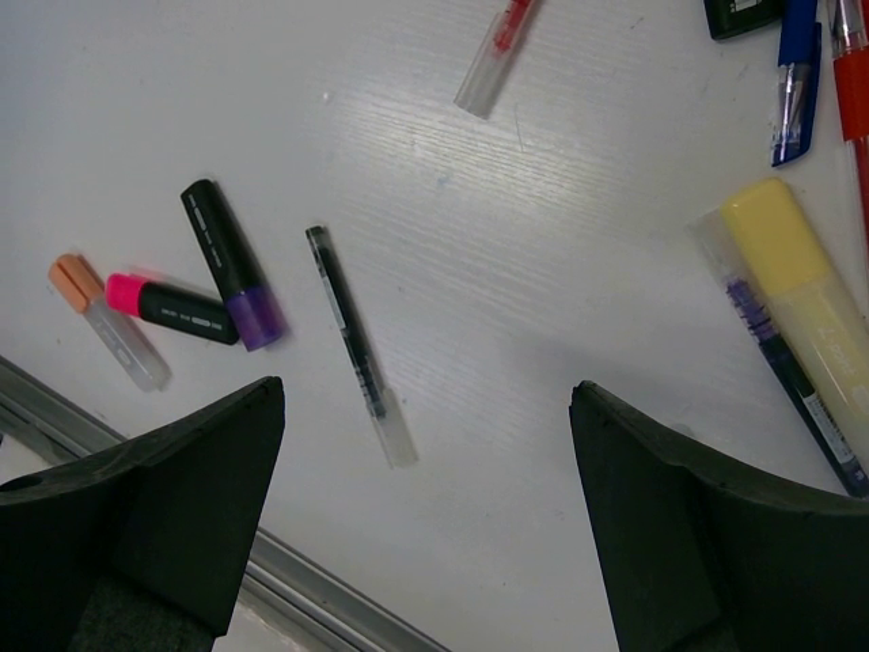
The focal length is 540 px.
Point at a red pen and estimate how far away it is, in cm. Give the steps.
Location: (481, 87)
Edges: (480, 46), (511, 61)
Size in pixels = sqrt((511 - 480)^2 + (61 - 46)^2) = 34 px
True size: about 1.6 cm
Depth = focal length * true size / size in pixels = 540 * 1.6 / 34 = 25.4 cm
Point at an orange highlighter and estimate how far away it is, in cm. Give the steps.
Location: (71, 275)
Edges: (58, 260), (162, 386)
Size in pixels = sqrt((162 - 58)^2 + (386 - 260)^2) = 163 px
True size: about 11.8 cm
Depth = focal length * true size / size in pixels = 540 * 11.8 / 163 = 39.1 cm
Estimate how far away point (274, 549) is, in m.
0.360
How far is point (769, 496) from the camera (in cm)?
7.0
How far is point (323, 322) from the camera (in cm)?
30.7
